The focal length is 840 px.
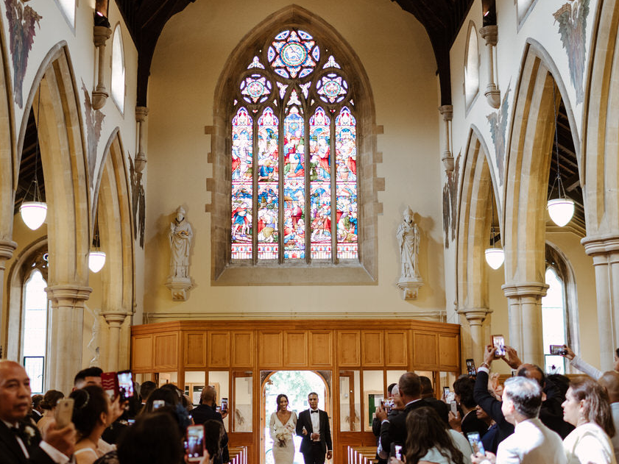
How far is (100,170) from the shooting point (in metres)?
12.0

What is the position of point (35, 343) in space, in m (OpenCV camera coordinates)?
(-5.34, 2.17, 16.29)

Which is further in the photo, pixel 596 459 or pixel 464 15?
pixel 464 15

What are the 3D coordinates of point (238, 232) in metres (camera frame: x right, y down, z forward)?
(-1.34, 0.00, 15.98)

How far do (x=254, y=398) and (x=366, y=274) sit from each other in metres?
3.33

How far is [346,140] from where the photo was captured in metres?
16.4

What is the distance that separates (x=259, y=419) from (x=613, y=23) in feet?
27.2

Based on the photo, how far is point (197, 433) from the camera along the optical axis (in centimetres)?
276

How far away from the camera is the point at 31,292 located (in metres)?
16.5

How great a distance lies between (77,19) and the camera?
10.8 meters

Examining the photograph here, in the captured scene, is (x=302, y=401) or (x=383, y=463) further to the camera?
(x=302, y=401)

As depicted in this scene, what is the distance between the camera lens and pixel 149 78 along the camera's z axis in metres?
15.8

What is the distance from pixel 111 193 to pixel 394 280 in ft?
17.4

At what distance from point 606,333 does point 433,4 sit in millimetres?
8983

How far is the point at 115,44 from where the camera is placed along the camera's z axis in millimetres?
13389

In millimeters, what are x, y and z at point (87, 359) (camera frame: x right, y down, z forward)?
(-3899, 2246, 14669)

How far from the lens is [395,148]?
15.9m

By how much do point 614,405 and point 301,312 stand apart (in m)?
11.4

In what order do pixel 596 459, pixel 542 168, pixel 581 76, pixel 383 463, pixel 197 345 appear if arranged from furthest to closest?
pixel 197 345
pixel 542 168
pixel 581 76
pixel 383 463
pixel 596 459

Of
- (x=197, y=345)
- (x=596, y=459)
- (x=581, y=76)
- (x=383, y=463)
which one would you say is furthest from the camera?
(x=197, y=345)

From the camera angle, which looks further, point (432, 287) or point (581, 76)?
point (432, 287)

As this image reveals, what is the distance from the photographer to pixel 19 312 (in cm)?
1630

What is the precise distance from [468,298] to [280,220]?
390 cm
